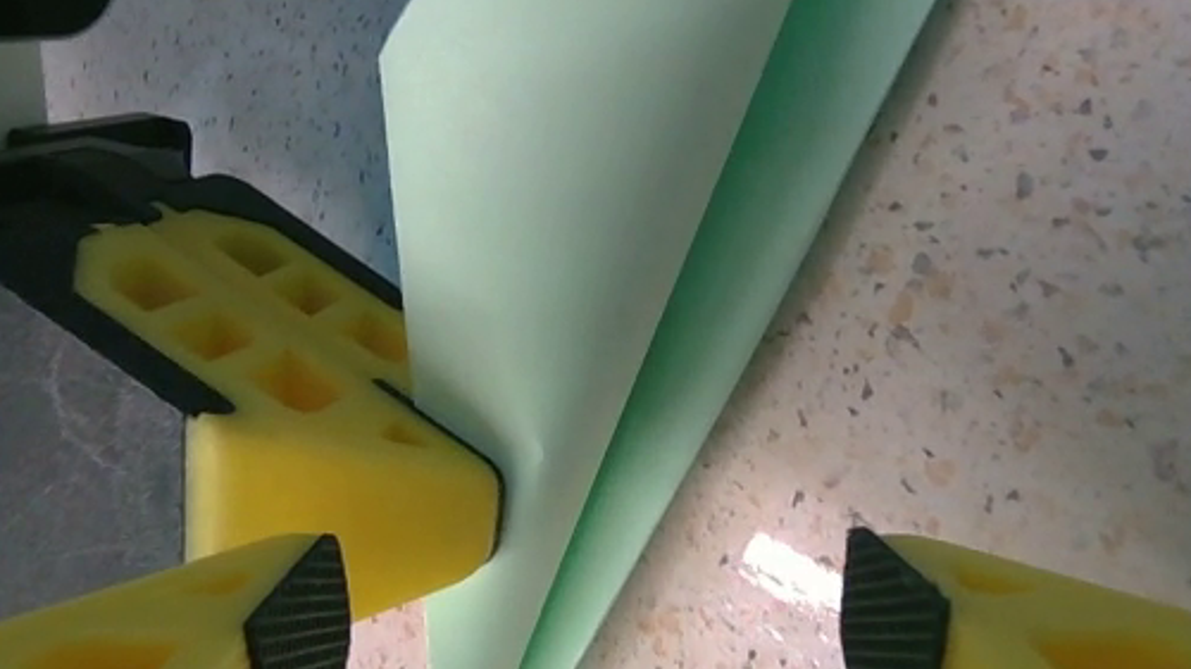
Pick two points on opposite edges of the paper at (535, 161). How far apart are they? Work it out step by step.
Real size ≈ 3.8 cm
Edge pixels: (387, 101), (696, 227)
Apparent size = sqrt((696 - 387)^2 + (227 - 101)^2) = 334 px
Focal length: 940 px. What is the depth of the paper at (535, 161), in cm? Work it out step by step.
Distance = focal length * real size / apparent size = 940 * 3.8 / 334 = 10.7 cm
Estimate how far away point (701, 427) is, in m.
0.141
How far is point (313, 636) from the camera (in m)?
0.085
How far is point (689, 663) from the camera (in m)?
0.143
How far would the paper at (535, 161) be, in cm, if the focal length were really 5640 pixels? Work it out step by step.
Distance = focal length * real size / apparent size = 5640 * 3.8 / 334 = 64.2 cm
